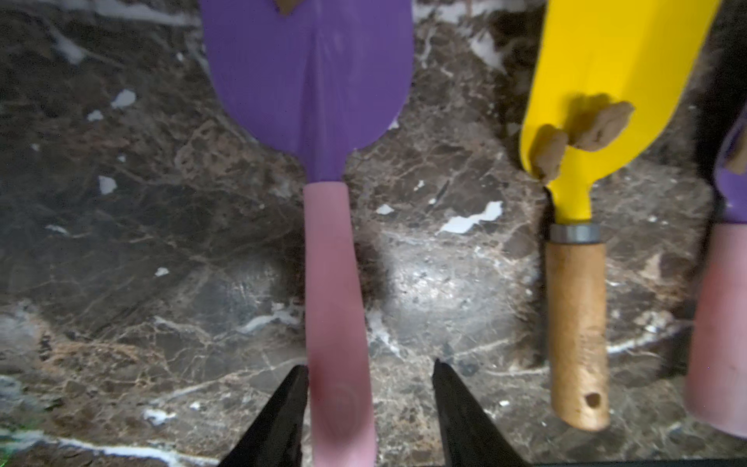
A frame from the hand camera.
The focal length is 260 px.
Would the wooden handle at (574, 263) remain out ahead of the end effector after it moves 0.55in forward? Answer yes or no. yes
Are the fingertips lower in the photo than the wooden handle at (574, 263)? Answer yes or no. yes
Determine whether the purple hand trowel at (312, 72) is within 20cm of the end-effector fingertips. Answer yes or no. yes
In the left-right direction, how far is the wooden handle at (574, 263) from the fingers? 9.1cm right
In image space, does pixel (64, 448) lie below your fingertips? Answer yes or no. yes
